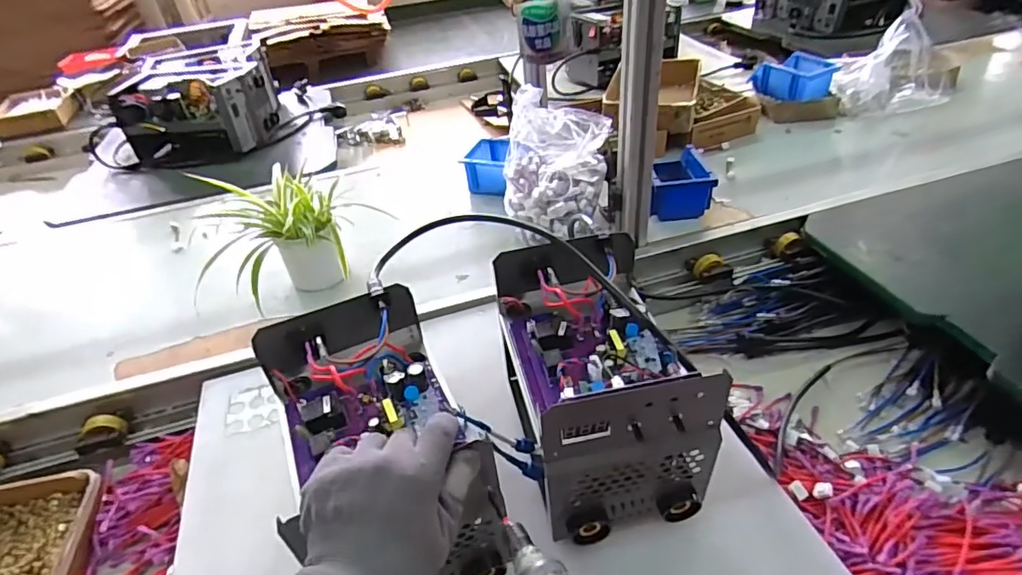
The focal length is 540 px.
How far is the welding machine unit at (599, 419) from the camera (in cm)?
52.7
